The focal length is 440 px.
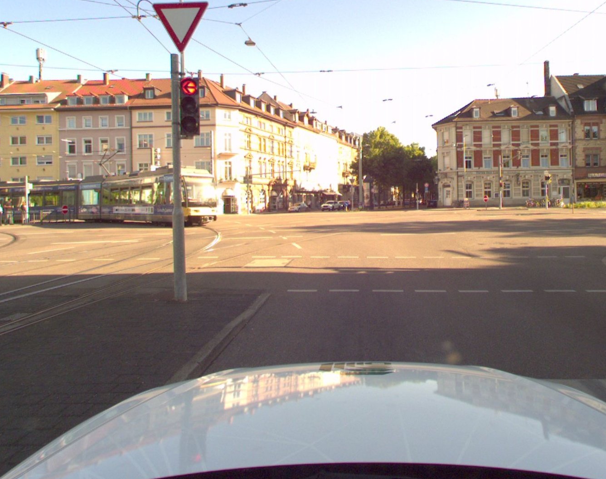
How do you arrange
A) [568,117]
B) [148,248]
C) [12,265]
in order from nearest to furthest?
1. [12,265]
2. [148,248]
3. [568,117]

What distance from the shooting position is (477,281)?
757 cm

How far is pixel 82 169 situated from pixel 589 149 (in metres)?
66.9

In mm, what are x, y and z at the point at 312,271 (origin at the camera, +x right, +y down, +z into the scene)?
(229, 601, 8885)

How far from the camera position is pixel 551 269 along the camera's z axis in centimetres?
842

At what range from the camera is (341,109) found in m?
19.3

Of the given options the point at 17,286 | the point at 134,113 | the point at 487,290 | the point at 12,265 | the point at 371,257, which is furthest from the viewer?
the point at 134,113

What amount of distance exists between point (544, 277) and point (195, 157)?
183ft

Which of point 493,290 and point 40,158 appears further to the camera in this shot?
point 40,158

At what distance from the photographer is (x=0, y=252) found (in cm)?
1415

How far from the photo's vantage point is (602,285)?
6.90m

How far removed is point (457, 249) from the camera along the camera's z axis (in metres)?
11.8

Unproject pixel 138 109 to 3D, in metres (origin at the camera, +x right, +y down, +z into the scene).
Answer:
(-21.36, -17.19, 59.49)

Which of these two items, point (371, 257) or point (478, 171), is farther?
point (478, 171)

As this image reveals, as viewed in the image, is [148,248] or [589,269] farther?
[148,248]

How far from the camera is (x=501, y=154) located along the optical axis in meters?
54.1

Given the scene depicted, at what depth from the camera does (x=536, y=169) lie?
176 feet

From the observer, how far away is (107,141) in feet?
198

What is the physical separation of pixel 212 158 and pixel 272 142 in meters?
14.1

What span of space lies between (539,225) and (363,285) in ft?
48.9

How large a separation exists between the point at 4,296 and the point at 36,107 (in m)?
63.9

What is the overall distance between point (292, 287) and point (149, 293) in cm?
222

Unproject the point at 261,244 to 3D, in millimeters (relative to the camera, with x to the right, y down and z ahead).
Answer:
(-1223, 108, 14129)
